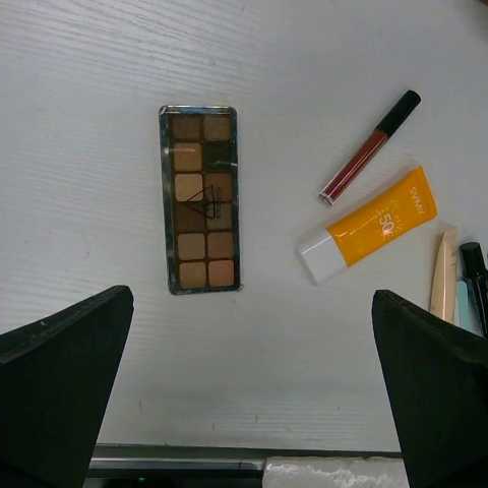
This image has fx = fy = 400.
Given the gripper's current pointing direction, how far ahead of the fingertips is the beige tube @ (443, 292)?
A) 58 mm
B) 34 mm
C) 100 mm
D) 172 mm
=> C
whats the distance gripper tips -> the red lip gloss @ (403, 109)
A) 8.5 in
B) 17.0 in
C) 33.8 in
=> A
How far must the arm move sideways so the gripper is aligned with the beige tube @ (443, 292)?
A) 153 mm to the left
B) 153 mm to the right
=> B
